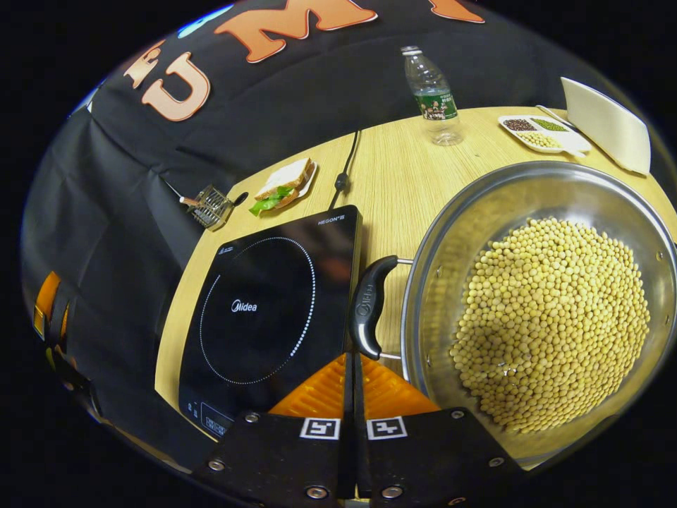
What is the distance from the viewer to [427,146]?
13.25 inches

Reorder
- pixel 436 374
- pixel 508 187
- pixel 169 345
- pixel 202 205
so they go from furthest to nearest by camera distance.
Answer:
pixel 202 205, pixel 169 345, pixel 508 187, pixel 436 374

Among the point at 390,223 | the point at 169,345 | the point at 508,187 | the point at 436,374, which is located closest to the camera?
the point at 436,374

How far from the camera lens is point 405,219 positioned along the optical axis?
259mm

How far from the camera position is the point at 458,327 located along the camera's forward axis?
0.509 ft

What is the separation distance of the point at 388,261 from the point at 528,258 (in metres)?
0.135

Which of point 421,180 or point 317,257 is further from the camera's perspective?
point 421,180

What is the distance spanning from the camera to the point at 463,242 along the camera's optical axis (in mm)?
165

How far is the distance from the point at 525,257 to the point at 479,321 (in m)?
0.081

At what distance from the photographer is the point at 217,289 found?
26.4 centimetres

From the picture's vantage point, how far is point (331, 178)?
1.292 feet

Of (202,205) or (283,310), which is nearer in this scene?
(283,310)

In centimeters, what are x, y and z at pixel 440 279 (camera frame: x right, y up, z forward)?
(7.4, -2.1, 15.2)

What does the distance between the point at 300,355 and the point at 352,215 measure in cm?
15.7

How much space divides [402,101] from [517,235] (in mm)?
501

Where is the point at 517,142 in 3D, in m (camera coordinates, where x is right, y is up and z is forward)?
(0.296, 0.218, 0.241)

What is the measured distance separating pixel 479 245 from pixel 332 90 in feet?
1.772

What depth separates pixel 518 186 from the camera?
0.145 meters

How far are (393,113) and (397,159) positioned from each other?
0.271m

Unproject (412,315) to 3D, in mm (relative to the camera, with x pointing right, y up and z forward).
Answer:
(44, -42, 126)

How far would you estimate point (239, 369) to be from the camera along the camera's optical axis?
0.181m

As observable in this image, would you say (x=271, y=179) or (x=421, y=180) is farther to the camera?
(x=271, y=179)

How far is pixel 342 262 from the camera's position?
0.199m
